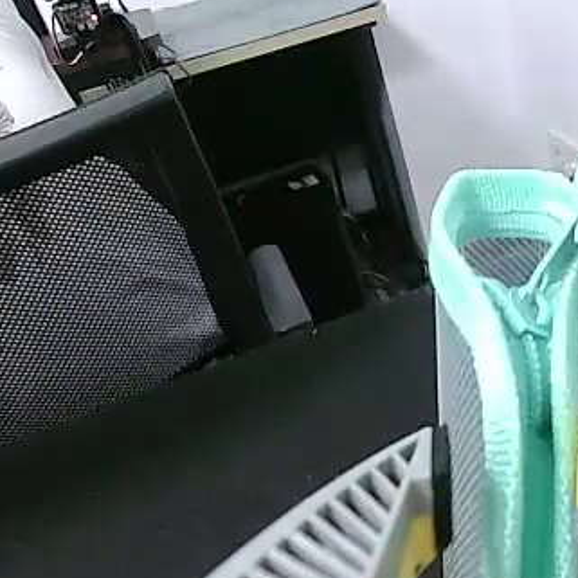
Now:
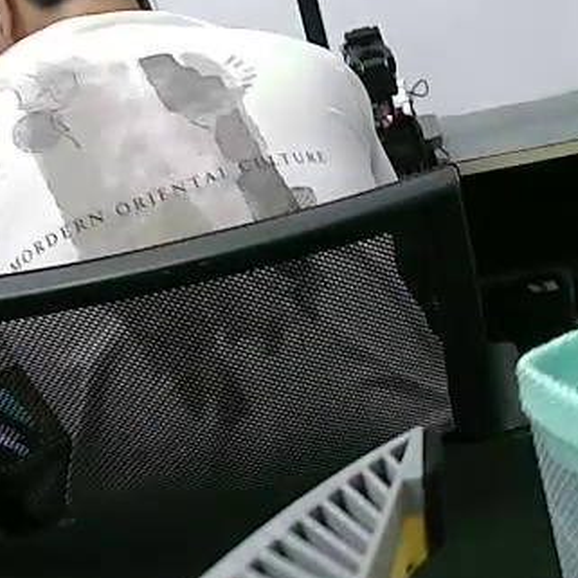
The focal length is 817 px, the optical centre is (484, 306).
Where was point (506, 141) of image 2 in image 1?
[236, 31]
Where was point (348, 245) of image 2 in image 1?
[69, 165]
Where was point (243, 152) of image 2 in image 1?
out of view
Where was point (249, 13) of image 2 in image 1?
out of view
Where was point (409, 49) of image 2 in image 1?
out of view
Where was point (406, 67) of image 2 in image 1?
out of view
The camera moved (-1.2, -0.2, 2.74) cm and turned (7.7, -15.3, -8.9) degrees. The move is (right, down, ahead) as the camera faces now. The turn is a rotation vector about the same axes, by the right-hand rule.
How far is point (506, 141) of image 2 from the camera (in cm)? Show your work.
In image 1: (236, 31)
Lens distortion: small
Without the rotation = (236, 31) rotated by (-7.7, 15.3, 8.9) degrees = (499, 140)
Disparity in x = 499 − 506 = -7 px, too small to triangulate
Estimated depth ≈ 207.0 cm
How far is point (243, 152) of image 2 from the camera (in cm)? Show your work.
In image 1: out of view, so can't triangulate
Estimated depth ≈ 80.8 cm
